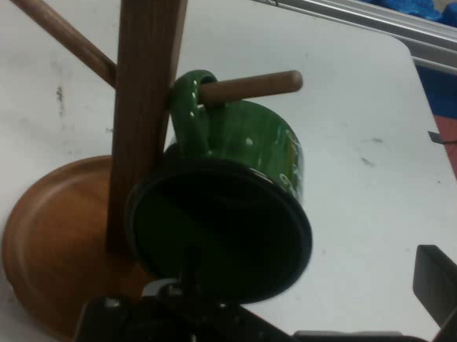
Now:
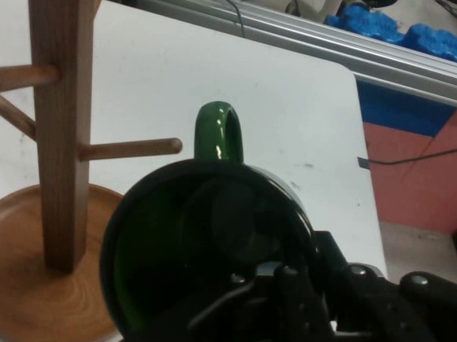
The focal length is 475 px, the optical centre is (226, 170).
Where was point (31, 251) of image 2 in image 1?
[88, 232]
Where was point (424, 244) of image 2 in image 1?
out of view
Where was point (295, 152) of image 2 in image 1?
[360, 125]
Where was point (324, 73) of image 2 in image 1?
[376, 45]
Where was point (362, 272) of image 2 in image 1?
on the gripper
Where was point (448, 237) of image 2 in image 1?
out of view
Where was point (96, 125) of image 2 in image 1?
hidden
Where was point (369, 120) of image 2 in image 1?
hidden
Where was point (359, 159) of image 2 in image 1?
[430, 133]
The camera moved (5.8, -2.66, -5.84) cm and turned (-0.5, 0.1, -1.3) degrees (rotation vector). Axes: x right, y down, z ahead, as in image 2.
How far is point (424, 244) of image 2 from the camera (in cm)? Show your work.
In image 1: out of view, so can't triangulate
Depth by eye ≈ 139.3 cm
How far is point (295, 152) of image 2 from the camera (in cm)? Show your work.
In image 1: (360, 125)
Lens distortion: small
Corrected for the turn = (360, 125) rotated by (0.5, -0.1, 1.3) degrees = (360, 124)
Shift in x = 360 − 295 = 65 px
Pixels from centre = 360 − 226 = 134 px
Depth = (focal length × move right − pixels from centre × move ahead) ÷ shift = (475 × 5.8 − 134 × (-5.84)) ÷ 65 = (2755 − (-782.56)) ÷ 65 = 3537.56 ÷ 65 = 54.4 cm
